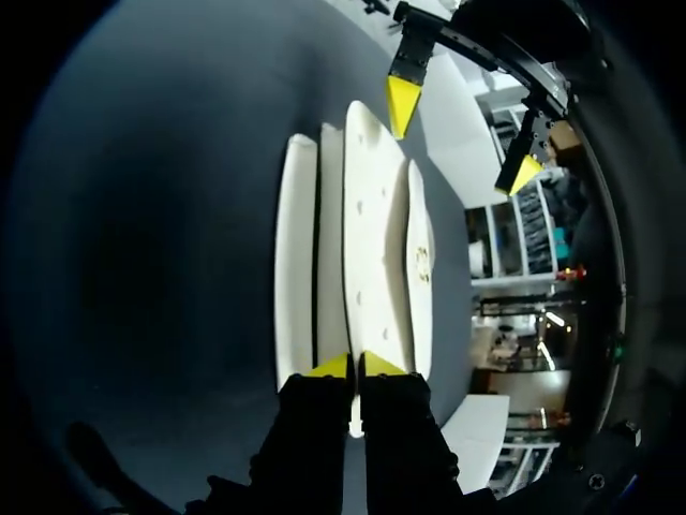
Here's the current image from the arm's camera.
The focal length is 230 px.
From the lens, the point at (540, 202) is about 183.2 centimeters away.
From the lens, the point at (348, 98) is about 21.9 centimeters away.
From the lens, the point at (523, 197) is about 197.8 centimeters away.
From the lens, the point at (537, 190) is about 185.6 centimeters away.
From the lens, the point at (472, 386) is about 328.2 centimeters away.
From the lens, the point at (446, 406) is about 39.9 centimeters away.
